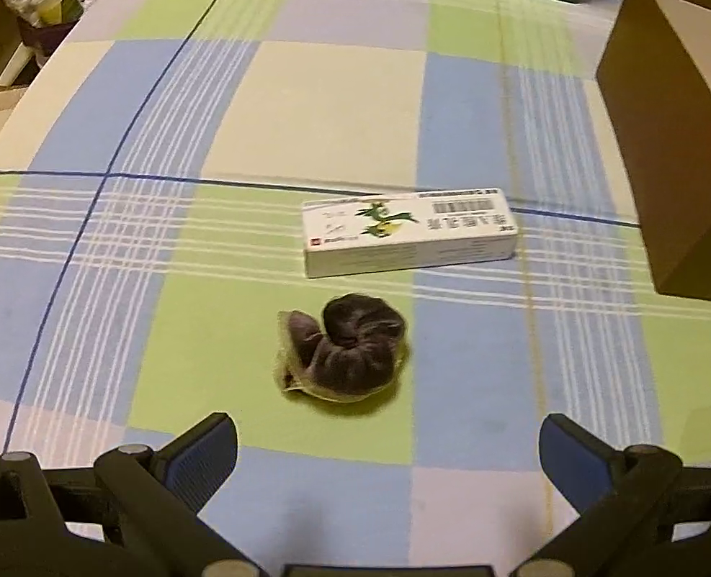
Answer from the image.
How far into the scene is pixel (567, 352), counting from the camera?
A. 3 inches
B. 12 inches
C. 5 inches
B. 12 inches
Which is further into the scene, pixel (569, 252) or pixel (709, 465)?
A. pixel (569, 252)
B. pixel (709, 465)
A. pixel (569, 252)
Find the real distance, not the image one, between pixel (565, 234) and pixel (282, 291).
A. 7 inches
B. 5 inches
A. 7 inches
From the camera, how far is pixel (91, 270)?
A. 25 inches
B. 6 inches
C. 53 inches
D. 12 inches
D. 12 inches
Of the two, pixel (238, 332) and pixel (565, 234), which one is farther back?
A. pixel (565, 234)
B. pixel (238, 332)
A. pixel (565, 234)
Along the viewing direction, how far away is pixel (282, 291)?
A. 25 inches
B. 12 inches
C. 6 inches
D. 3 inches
B. 12 inches
